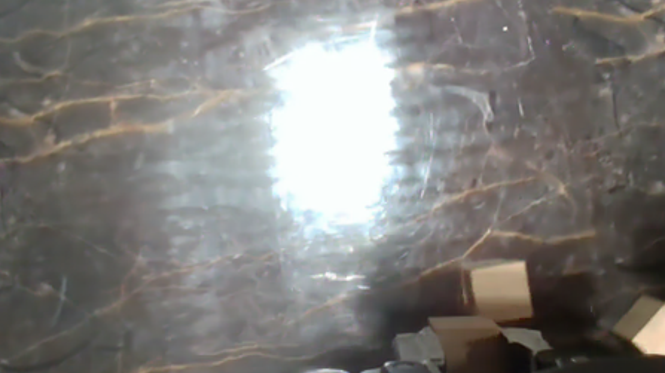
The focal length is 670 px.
the spot at pixel <644, 83> camera depth ... 280 mm
the spot at pixel <5, 354> camera depth ... 283 mm
the spot at pixel <653, 144> camera depth ... 279 mm
the spot at pixel <259, 58> camera depth ... 285 mm
the spot at pixel <26, 318> camera depth ... 283 mm
the spot at pixel <427, 88> camera depth ... 282 mm
Euclidean the spot at pixel <5, 354>–the spot at pixel <26, 318> ... 17 mm
depth reading for the spot at pixel <201, 51> ... 286 mm
